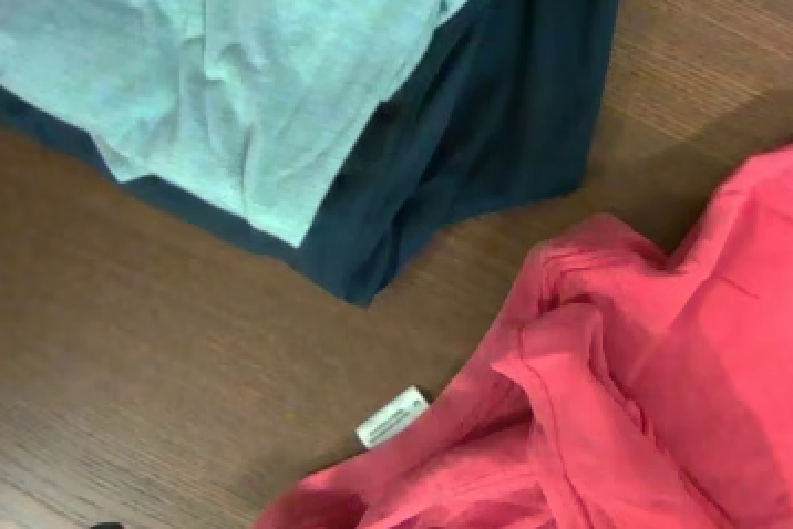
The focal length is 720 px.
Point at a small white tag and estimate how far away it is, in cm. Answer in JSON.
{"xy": [408, 406], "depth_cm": 31.5}
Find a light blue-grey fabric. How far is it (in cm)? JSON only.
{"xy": [207, 27], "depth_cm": 23.7}
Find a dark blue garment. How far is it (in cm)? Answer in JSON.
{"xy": [472, 147], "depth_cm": 28.5}
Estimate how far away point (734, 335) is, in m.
0.299
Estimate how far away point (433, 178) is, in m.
0.283
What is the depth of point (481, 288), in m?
0.312
